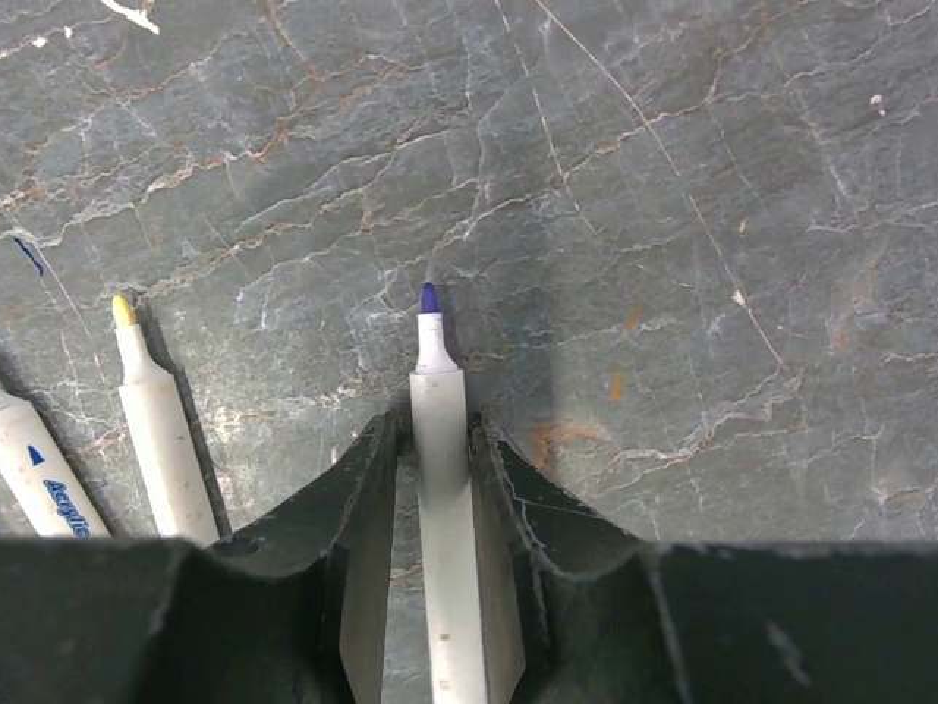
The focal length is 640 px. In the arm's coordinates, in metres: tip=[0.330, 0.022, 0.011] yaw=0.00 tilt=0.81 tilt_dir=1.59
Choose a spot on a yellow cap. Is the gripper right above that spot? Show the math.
Yellow cap: at (122, 311)
Spot straight below the gripper: (434, 425)
Gap right in the picture ≈ -0.074 m
Gap up in the picture ≈ 0.027 m
Picture right, in the arm's axes = (cos(yaw), sin(yaw)) = (cos(0.00), sin(0.00)) = (1.000, 0.000)
Picture up, in the arm's axes = (-sin(yaw), cos(yaw)) = (0.000, 1.000)
Move = gap right × picture right + gap up × picture up = -0.074 × (1.000, 0.000) + 0.027 × (0.000, 1.000) = (-0.074, 0.027) m
New position = tip + move = (0.330, 0.022) + (-0.074, 0.027) = (0.256, 0.049) m
Length of the move = √((-0.074)² + 0.027²) = 0.079 m
Lined up (within 0.02 m)? 0.079 ≥ 0.02, so no
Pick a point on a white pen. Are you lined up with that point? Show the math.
White pen: at (15, 436)
Spot straight below the gripper: (434, 425)
Gap right in the picture ≈ -0.099 m
Gap up in the picture ≈ -0.002 m
Picture right, in the arm's axes = (cos(yaw), sin(yaw)) = (cos(0.00), sin(0.00)) = (1.000, 0.000)
Picture up, in the arm's axes = (-sin(yaw), cos(yaw)) = (0.000, 1.000)
Move = gap right × picture right + gap up × picture up = -0.099 × (1.000, 0.000) + (-0.002) × (0.000, 1.000) = (-0.099, -0.002) m
New position = tip + move = (0.330, 0.022) + (-0.099, -0.002) = (0.231, 0.020) m
Length of the move = √((-0.099)² + (-0.002)²) = 0.099 m
Lined up (within 0.02 m)? 0.099 ≥ 0.02, so no
